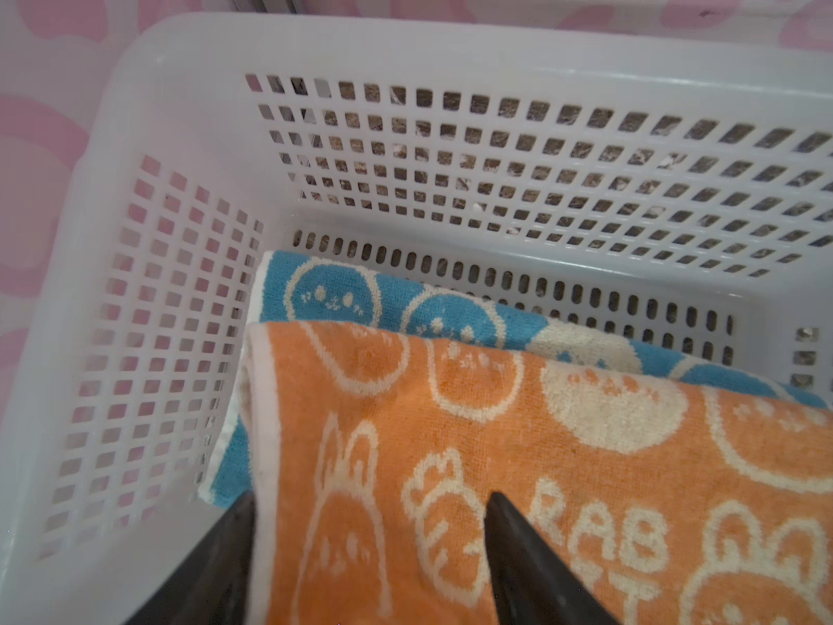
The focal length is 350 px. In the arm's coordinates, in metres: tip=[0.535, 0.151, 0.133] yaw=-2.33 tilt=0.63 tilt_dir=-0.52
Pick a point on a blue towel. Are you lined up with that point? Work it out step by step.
Blue towel: pixel (318, 289)
Going straight down, the gripper lands at: (387, 461)
Offset right in the image ≈ -0.036 m
Offset up in the image ≈ 0.072 m
Image right, in the arm's axes = (cos(yaw), sin(yaw)) = (cos(-2.33), sin(-2.33)) = (-0.688, -0.725)
Image up, in the arm's axes = (-sin(yaw), cos(yaw)) = (0.725, -0.688)
Move = offset right * image right + offset up * image up = -0.036 * (-0.688, -0.725) + 0.072 * (0.725, -0.688) = (0.077, -0.023) m
Target = tip + move = (0.535, 0.151) + (0.077, -0.023) = (0.612, 0.128) m
Distance to move = sqrt(0.077^2 + (-0.023)^2) = 0.080 m
Lined up (within 0.02 m)? 0.080 >= 0.02, so no
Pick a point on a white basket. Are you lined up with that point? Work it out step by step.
White basket: pixel (641, 187)
Going straight down, the gripper lands at: (387, 461)
Offset right in the image ≈ 0.108 m
Offset up in the image ≈ 0.105 m
Image right, in the arm's axes = (cos(yaw), sin(yaw)) = (cos(-2.33), sin(-2.33)) = (-0.688, -0.725)
Image up, in the arm's axes = (-sin(yaw), cos(yaw)) = (0.725, -0.688)
Move = offset right * image right + offset up * image up = 0.108 * (-0.688, -0.725) + 0.105 * (0.725, -0.688) = (0.002, -0.151) m
Target = tip + move = (0.535, 0.151) + (0.002, -0.151) = (0.537, 0.000) m
Distance to move = sqrt(0.002^2 + (-0.151)^2) = 0.151 m
Lined up (within 0.02 m)? 0.151 >= 0.02, so no
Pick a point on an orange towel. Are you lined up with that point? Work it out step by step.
Orange towel: pixel (703, 498)
Going straight down, the gripper lands at: (387, 461)
Offset right in the image ≈ 0.121 m
Offset up in the image ≈ -0.010 m
Image right, in the arm's axes = (cos(yaw), sin(yaw)) = (cos(-2.33), sin(-2.33)) = (-0.688, -0.725)
Image up, in the arm's axes = (-sin(yaw), cos(yaw)) = (0.725, -0.688)
Move = offset right * image right + offset up * image up = 0.121 * (-0.688, -0.725) + (-0.010) * (0.725, -0.688) = (-0.090, -0.081) m
Target = tip + move = (0.535, 0.151) + (-0.090, -0.081) = (0.445, 0.070) m
Distance to move = sqrt((-0.090)^2 + (-0.081)^2) = 0.121 m
Lined up (within 0.02 m)? 0.121 >= 0.02, so no
